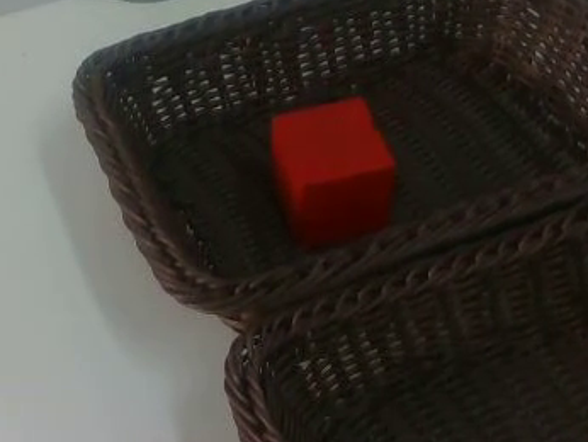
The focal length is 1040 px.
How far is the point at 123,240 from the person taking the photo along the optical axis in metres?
0.565

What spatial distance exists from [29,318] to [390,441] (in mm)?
194

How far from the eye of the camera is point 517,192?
0.501m

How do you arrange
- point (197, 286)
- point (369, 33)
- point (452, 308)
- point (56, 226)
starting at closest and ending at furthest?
point (197, 286), point (452, 308), point (56, 226), point (369, 33)

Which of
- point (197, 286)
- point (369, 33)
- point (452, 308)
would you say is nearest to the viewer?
point (197, 286)

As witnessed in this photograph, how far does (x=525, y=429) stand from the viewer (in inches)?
19.02

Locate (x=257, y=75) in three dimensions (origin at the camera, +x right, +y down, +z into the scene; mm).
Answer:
(-21, -83, 598)

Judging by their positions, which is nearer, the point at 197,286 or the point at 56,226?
the point at 197,286

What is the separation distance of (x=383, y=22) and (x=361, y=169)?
0.142 m

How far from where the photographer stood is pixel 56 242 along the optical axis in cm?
56.3

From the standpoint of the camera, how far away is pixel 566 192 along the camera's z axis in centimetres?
50.2

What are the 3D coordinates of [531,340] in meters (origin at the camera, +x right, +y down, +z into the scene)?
(0.113, 0.058, 0.512)

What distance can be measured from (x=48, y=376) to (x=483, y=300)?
0.701ft

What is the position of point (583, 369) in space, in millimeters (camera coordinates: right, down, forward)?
(136, 70, 505)

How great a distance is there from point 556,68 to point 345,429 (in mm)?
255

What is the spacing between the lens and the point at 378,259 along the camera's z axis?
1.552 ft

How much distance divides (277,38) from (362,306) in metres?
0.193

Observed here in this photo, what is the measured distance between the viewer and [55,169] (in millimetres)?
599

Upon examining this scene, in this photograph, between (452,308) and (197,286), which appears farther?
(452,308)

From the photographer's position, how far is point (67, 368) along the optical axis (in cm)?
51.2

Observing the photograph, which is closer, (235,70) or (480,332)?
(480,332)

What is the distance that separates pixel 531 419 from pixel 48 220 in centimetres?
27.5

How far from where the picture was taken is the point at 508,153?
588 millimetres
